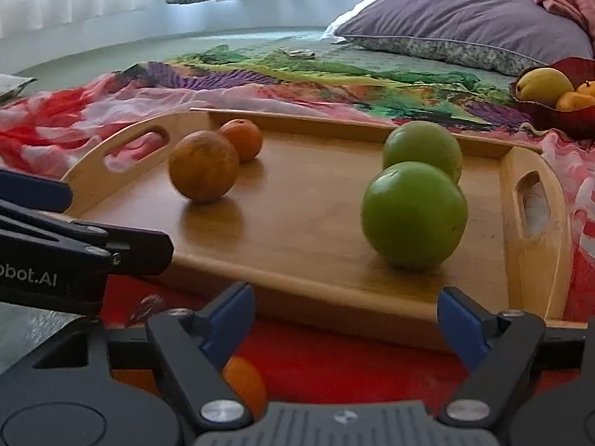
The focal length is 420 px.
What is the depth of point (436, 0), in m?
0.958
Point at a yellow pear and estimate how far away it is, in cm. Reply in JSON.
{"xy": [545, 84], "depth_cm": 51.4}
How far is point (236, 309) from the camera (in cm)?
10.9
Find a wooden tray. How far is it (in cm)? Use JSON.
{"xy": [284, 230], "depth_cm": 26.6}
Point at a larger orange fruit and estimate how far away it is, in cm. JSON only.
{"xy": [203, 164], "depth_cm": 27.0}
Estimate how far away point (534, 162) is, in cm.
30.7
